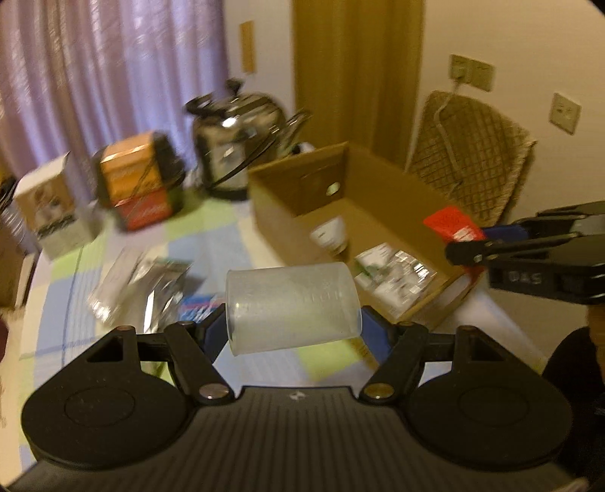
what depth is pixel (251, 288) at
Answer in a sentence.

In this image, the depth of pixel (251, 288) is roughly 14.3 centimeters.

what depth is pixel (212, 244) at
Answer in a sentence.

In this image, the depth of pixel (212, 244) is roughly 49.4 centimeters.

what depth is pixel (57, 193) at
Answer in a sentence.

In this image, the depth of pixel (57, 193) is roughly 39.7 centimeters.

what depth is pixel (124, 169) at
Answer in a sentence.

In this image, the depth of pixel (124, 169) is roughly 43.3 centimeters.

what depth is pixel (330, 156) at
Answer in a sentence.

In this image, the depth of pixel (330, 156) is roughly 50.0 centimeters.

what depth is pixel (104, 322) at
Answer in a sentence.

In this image, the depth of pixel (104, 322) is roughly 32.9 centimeters.

